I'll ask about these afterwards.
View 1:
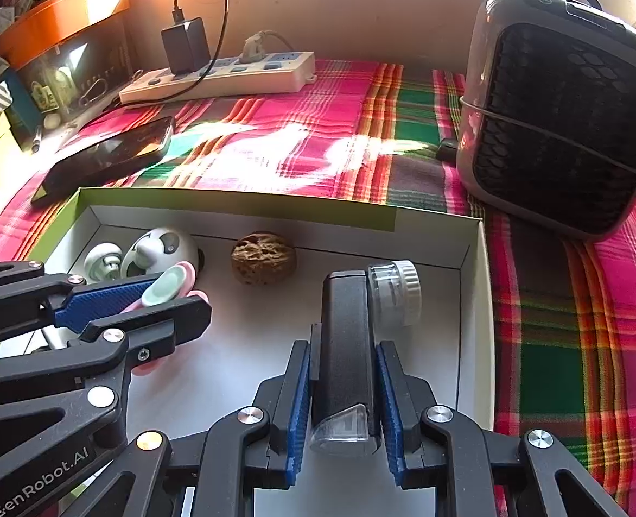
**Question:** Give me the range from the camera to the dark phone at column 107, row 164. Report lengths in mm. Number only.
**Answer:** 242

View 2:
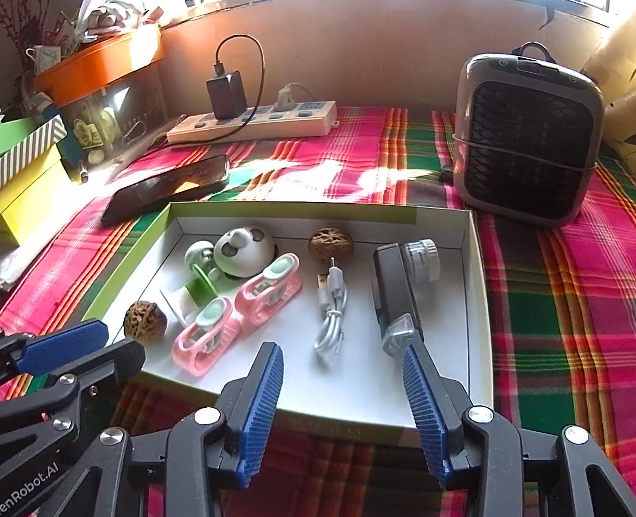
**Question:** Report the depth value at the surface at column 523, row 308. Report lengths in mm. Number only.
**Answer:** 186

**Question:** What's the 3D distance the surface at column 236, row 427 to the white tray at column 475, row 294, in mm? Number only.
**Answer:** 150

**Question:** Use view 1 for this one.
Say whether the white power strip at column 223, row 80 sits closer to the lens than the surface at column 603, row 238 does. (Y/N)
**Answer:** N.

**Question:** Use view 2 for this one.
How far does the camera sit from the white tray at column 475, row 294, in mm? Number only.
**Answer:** 174

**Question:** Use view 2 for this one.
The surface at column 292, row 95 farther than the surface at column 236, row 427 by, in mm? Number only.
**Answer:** 372

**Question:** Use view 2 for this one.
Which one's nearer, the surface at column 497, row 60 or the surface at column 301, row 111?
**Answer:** surface at column 497, row 60

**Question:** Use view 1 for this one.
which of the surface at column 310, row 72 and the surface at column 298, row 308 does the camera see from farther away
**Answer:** surface at column 310, row 72

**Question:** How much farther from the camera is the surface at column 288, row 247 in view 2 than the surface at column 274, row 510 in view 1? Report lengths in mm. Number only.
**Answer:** 156

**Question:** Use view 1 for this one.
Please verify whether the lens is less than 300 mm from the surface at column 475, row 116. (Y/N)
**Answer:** Y.

